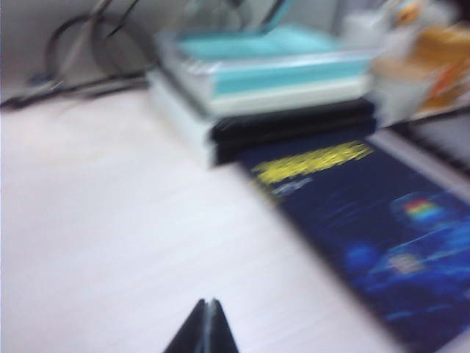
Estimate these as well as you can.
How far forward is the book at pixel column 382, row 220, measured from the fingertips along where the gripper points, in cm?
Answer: ~19.1 centimeters
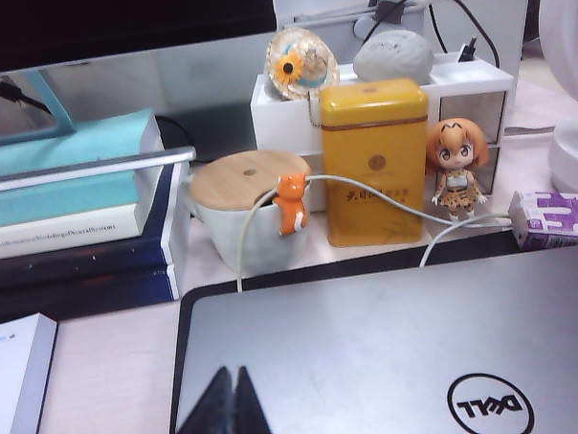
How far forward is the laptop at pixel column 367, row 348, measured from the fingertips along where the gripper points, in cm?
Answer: ~11.0 centimeters
